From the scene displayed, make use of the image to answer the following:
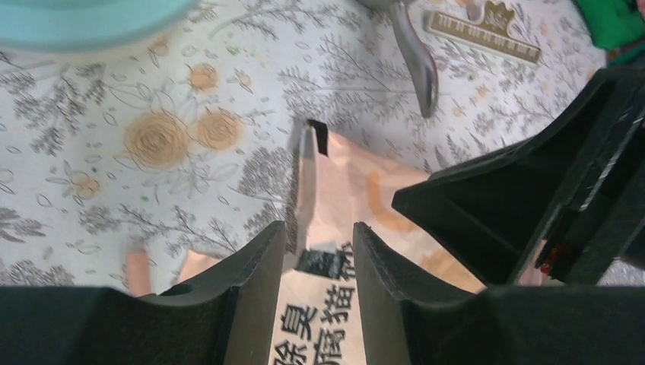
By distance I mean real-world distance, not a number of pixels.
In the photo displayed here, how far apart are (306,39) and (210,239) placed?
6.85 inches

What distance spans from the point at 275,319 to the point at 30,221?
0.536 ft

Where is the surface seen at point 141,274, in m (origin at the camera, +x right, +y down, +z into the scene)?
(-0.121, 0.059, 0.214)

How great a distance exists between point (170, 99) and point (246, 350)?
201mm

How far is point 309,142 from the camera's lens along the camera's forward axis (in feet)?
0.774

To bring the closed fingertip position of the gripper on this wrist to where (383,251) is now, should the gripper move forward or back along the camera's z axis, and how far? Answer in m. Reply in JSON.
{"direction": "back", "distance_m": 0.045}

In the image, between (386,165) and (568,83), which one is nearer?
(386,165)

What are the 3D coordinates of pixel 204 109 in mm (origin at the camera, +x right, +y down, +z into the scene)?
(-86, -55, 233)

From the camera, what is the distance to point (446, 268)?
0.249 meters

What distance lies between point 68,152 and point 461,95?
327 mm

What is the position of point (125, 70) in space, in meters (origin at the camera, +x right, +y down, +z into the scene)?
(-0.133, -0.077, 0.216)

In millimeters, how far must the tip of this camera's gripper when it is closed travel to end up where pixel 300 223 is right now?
85

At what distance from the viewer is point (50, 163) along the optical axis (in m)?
0.199

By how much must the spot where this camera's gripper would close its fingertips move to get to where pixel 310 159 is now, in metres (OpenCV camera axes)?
(-0.008, -0.038, 0.086)

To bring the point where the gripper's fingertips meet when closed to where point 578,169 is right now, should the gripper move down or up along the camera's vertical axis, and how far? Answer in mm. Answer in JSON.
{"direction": "up", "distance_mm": 24}

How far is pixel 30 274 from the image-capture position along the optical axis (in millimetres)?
193

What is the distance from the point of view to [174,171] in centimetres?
22.5

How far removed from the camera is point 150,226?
0.715ft

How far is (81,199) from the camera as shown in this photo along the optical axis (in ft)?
0.670

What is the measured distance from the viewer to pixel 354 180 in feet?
0.791

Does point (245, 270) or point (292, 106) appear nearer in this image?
point (245, 270)

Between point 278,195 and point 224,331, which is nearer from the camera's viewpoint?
point 224,331

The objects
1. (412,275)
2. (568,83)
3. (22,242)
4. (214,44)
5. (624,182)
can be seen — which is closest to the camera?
(412,275)

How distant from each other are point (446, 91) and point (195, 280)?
11.84 inches

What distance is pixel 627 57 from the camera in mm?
393

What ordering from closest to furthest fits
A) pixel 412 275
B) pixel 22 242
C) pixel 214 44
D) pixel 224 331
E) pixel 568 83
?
pixel 224 331 < pixel 412 275 < pixel 22 242 < pixel 214 44 < pixel 568 83
